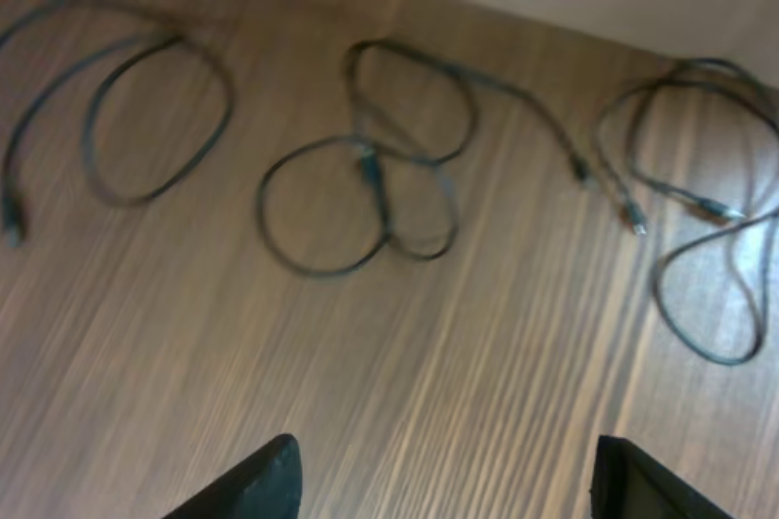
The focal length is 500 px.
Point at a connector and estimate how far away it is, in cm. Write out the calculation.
Location: (13, 207)
Edges: (13, 192), (13, 246)
Apparent span = 246 - 192 = 54 px
Actual span ≈ 4.5 cm
Depth = focal length · actual span / apparent span = 500 · 4.5 / 54 = 41.7 cm
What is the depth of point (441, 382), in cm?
36.5
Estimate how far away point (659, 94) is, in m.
0.395
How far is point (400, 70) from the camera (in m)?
0.408
